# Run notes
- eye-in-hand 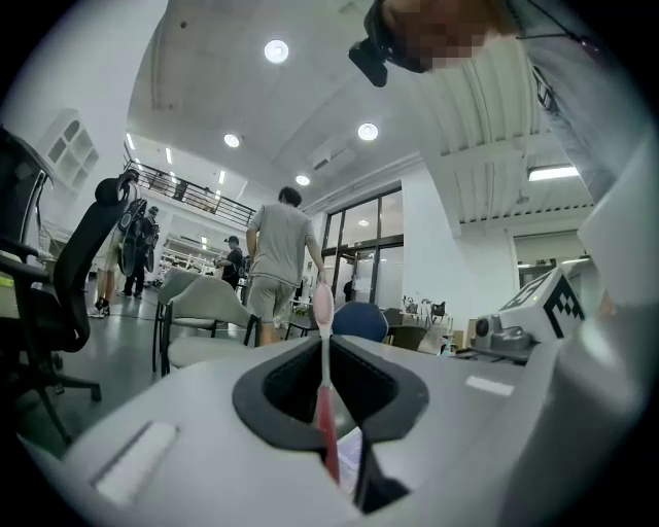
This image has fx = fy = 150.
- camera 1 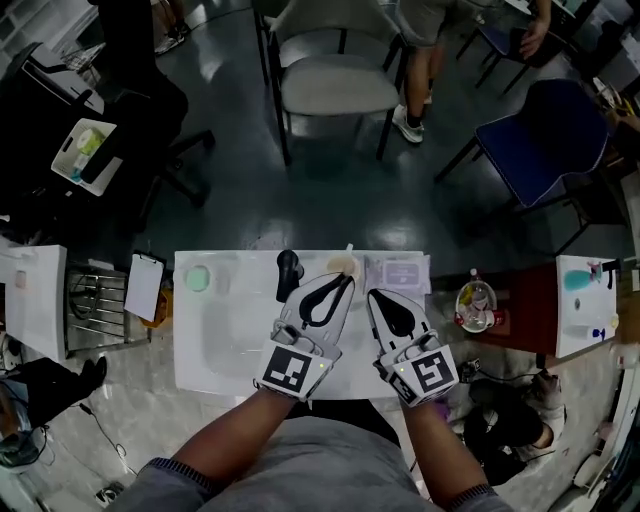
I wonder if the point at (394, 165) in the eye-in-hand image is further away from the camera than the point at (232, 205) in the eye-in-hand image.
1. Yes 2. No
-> 2
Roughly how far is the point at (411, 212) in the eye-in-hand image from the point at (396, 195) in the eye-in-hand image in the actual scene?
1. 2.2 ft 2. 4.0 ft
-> 2
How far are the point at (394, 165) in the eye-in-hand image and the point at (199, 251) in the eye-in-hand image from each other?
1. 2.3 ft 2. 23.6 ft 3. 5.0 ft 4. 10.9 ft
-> 2
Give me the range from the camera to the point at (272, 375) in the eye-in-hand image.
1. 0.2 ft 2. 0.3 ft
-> 1
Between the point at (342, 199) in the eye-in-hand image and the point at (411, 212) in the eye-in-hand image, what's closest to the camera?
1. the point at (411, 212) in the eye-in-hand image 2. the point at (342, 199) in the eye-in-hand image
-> 1
